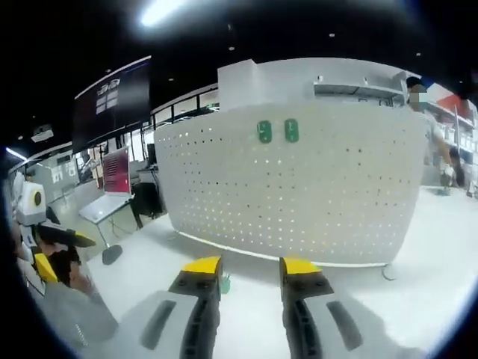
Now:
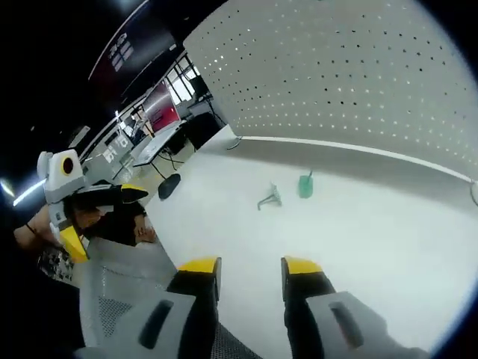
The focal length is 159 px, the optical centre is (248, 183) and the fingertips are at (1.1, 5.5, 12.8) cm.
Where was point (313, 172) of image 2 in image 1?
[231, 275]
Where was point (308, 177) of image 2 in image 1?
[227, 278]
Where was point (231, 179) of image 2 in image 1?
[167, 268]
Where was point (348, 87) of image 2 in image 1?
[271, 217]
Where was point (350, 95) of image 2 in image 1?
[271, 222]
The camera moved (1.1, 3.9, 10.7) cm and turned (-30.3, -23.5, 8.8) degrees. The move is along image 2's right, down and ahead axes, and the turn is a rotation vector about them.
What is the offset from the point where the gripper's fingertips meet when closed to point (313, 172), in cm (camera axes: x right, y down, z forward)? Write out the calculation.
In image 1: (231, 275)
Lens distortion: too large to triangulate
Depth by eye ≈ 27.6 cm
Right of the camera ≈ 12.1 cm
Down from the camera ≈ -2.2 cm
From the fingertips = (right, down, depth) - fingertips = (12.1, -2.2, 27.6) - (1.1, 5.5, 12.8) = (11.0, -7.7, 14.8) cm
Would closing now pinch that exact spot? no
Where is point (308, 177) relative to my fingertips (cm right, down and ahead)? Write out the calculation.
In image 1: (227, 278)
Lens distortion: too large to triangulate
Depth by eye ≈ 26.4 cm
Right of the camera ≈ 10.6 cm
Down from the camera ≈ -1.1 cm
From the fingertips = (right, down, depth) - fingertips = (10.6, -1.1, 26.4) - (1.1, 5.5, 12.8) = (9.5, -6.6, 13.6) cm
Would closing now pinch that exact spot? no
